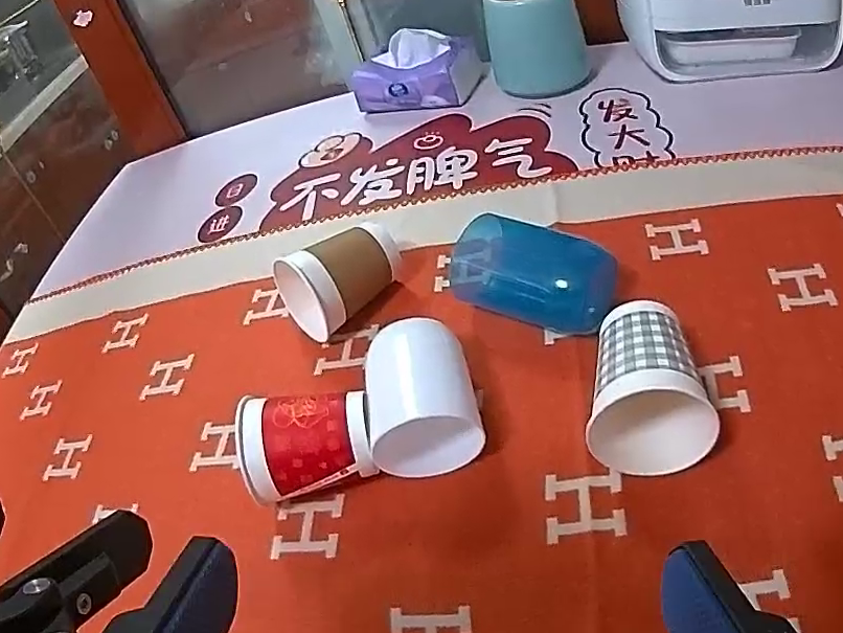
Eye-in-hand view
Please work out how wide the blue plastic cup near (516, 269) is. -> Around 6.7 cm across.
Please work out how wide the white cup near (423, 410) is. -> Around 6.5 cm across.
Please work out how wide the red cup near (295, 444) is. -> Around 8.1 cm across.
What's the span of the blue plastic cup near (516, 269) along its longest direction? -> Looks like 11.7 cm.
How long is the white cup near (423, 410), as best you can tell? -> Estimated 10.2 cm.
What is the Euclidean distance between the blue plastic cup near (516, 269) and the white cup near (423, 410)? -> ~13.0 cm
